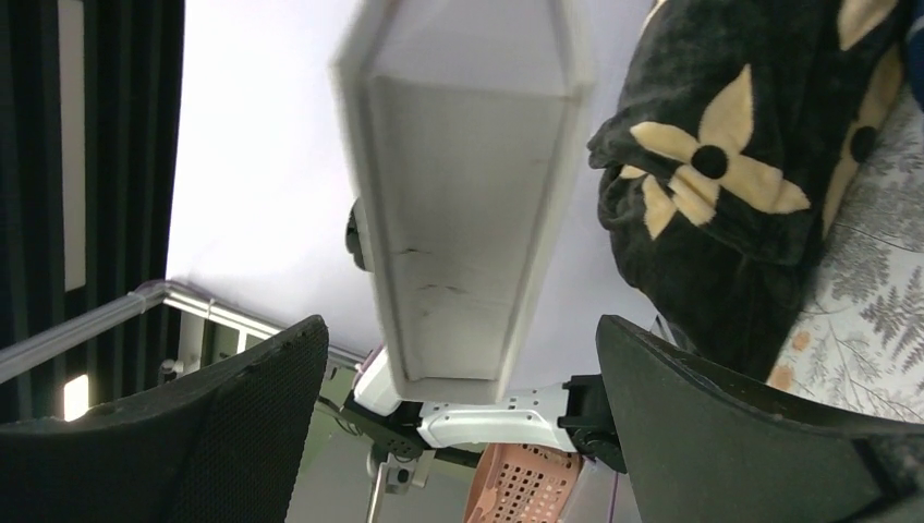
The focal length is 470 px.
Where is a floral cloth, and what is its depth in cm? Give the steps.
Location: (732, 146)
Edges: (621, 97), (844, 194)
Size in the image = √((844 - 621)² + (194 - 97)²) = 243 px
Actual size ≈ 23.0 cm
Depth = focal length · actual size / size in the image = 470 · 23.0 / 243 = 44.5 cm
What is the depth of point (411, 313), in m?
0.150
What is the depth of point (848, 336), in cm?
36.9
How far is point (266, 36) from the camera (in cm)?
78.1
